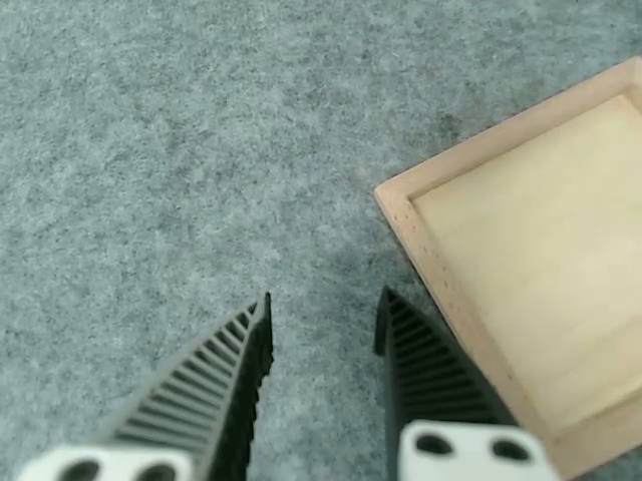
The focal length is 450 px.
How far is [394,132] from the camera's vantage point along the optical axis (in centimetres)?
19.5

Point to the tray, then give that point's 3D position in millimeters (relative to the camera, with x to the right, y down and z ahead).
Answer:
[482, 152], at (65, -36, 181)

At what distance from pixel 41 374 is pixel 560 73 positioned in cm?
25.0

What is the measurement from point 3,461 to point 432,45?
24.9cm

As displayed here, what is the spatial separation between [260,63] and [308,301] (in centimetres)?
11.5

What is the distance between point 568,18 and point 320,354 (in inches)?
7.15

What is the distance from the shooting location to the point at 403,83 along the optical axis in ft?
0.659

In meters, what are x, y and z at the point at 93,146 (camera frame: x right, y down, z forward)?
(-0.104, -0.044, 0.210)

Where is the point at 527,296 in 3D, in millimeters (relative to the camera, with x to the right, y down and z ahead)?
(77, 20, 169)

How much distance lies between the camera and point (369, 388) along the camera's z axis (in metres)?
0.168

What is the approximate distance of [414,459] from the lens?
0.229 feet

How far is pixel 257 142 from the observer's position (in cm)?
20.1

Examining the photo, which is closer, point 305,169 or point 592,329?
point 592,329

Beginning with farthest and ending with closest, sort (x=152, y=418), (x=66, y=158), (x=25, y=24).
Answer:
(x=25, y=24)
(x=66, y=158)
(x=152, y=418)

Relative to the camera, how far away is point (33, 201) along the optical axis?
206 millimetres

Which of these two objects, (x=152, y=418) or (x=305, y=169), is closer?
(x=152, y=418)

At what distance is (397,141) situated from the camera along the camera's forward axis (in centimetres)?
19.3

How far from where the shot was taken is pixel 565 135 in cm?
18.2
